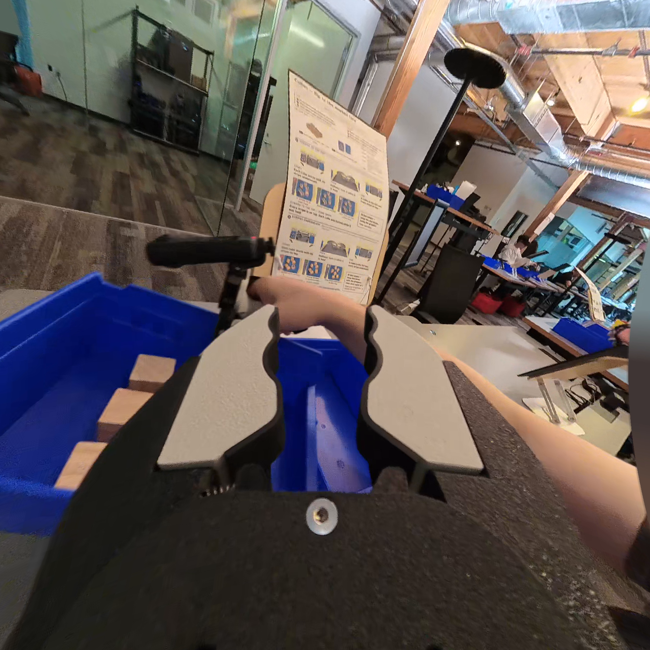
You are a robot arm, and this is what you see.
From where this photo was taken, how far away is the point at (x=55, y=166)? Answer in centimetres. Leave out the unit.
269.5
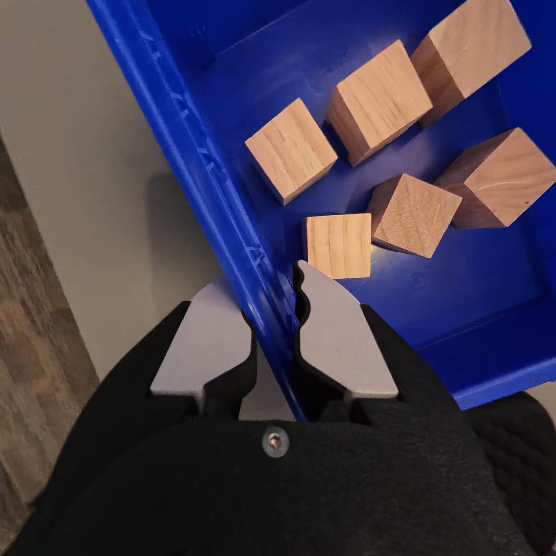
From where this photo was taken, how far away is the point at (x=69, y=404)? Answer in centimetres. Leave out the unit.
105.9
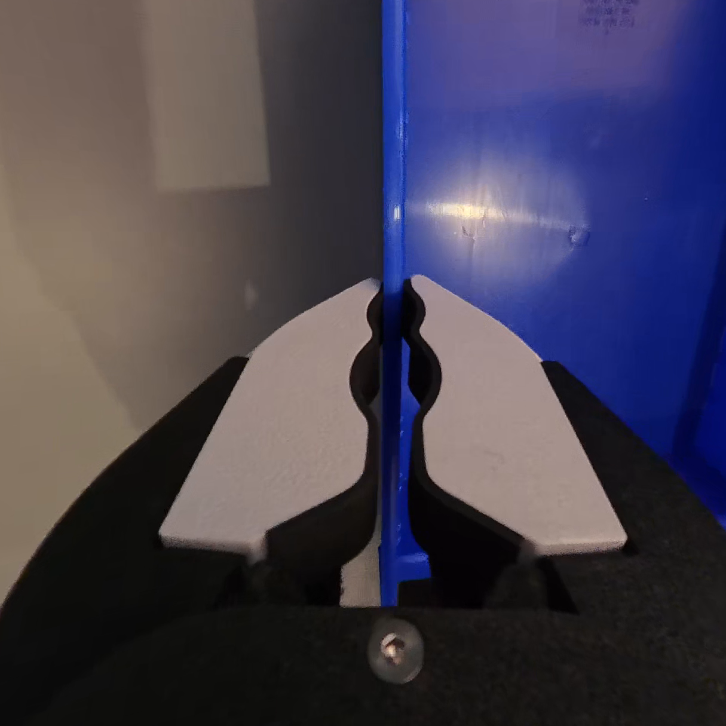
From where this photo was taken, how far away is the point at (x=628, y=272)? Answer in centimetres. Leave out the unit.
22.2
